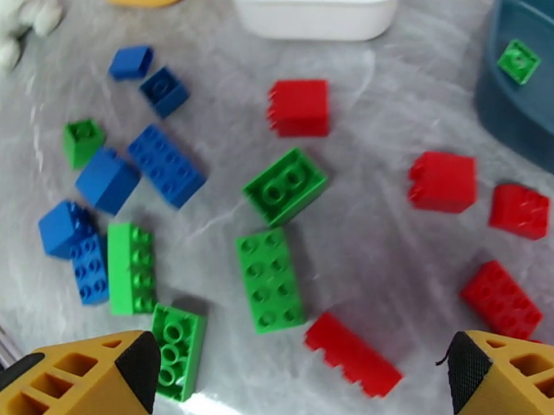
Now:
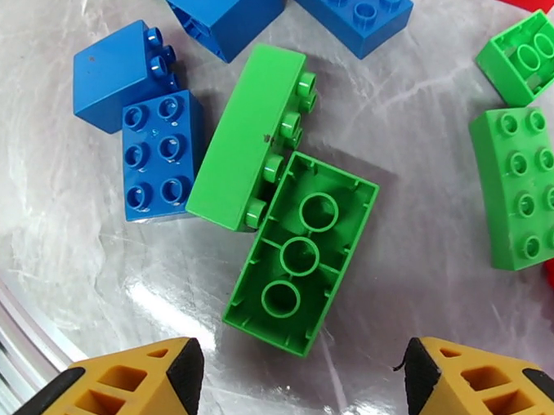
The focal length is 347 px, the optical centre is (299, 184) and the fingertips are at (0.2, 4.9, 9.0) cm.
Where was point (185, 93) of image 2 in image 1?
[95, 237]
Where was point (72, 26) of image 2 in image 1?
[36, 181]
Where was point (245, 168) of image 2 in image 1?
[125, 283]
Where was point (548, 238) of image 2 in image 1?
[281, 314]
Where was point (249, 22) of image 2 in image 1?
[118, 195]
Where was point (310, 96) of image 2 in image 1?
[144, 241]
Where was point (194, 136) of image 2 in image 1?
[103, 258]
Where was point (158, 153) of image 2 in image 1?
[88, 269]
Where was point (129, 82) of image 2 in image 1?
[67, 236]
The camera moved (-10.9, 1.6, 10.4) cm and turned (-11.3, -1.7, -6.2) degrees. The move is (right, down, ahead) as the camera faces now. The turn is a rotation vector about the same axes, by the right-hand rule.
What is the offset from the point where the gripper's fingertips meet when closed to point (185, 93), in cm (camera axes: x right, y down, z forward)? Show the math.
Same point in image 1: (95, 237)
Lens distortion: too large to triangulate
Depth ≈ 12.3 cm
Right of the camera ≈ -4.4 cm
Down from the camera ≈ -3.5 cm
From the fingertips = (right, down, depth) − fingertips = (-4.4, -3.5, 12.3) − (0.2, 4.9, 9.0) = (-4.6, -8.4, 3.3) cm
If I closed now, would that point be between the fingertips? no
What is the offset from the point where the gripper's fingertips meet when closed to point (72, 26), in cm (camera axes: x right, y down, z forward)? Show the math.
Same point in image 1: (36, 181)
Lens distortion: too large to triangulate
Depth ≈ 16.1 cm
Right of the camera ≈ -14.4 cm
Down from the camera ≈ -10.0 cm
From the fingertips = (right, down, depth) − fingertips = (-14.4, -10.0, 16.1) − (0.2, 4.9, 9.0) = (-14.6, -14.9, 7.1) cm
If I closed now, would that point be between the fingertips? no
